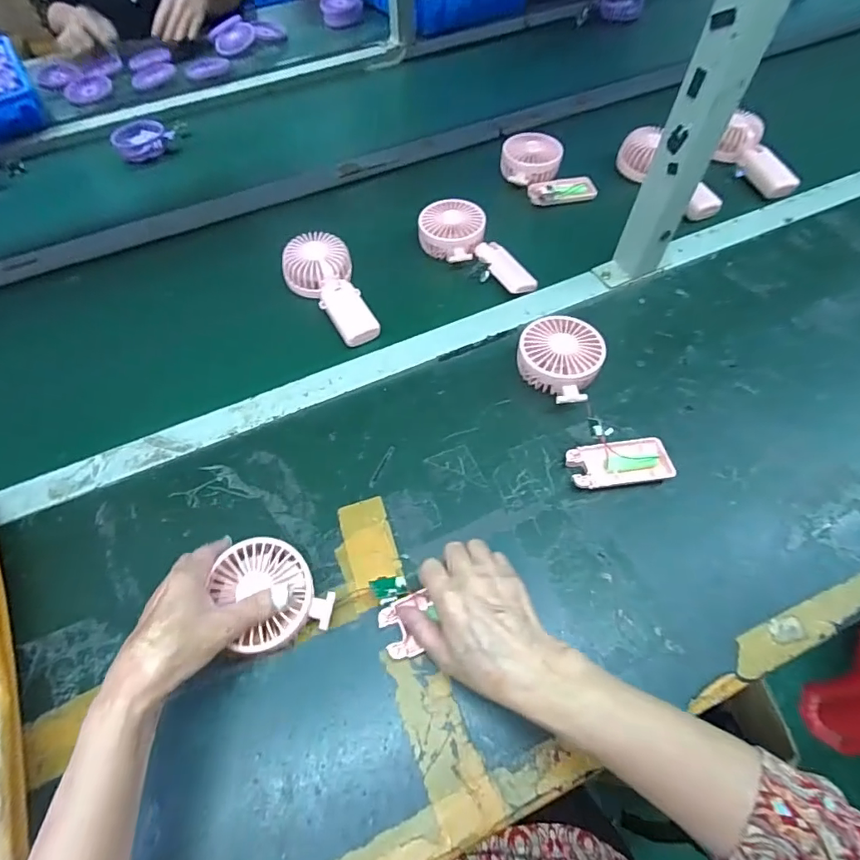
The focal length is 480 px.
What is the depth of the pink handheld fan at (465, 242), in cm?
63.1
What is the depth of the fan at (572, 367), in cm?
49.5
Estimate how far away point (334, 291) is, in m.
0.582
